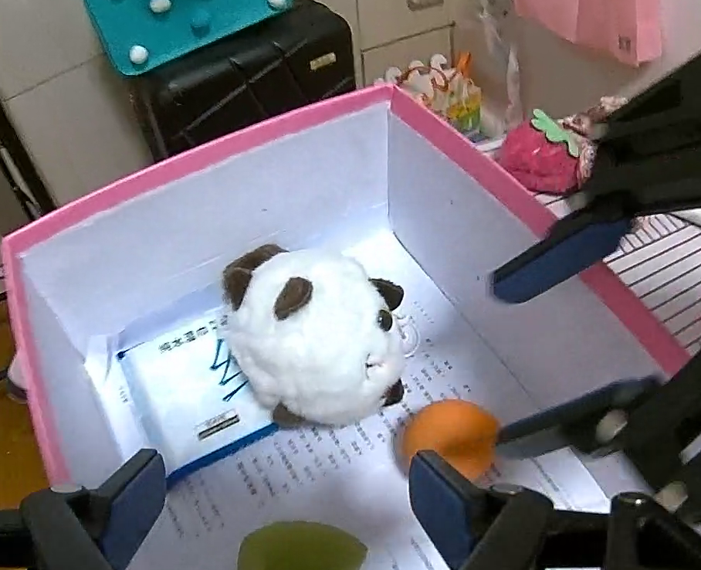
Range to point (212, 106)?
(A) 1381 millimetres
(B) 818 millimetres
(B)
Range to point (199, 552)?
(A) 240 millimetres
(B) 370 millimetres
(A)
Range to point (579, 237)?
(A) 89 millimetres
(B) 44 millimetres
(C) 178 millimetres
(C)
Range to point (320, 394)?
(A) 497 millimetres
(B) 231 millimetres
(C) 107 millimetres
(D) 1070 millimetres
(B)
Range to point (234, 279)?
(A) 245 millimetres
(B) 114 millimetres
(A)
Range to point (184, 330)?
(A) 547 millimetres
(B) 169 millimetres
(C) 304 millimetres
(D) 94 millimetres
(C)
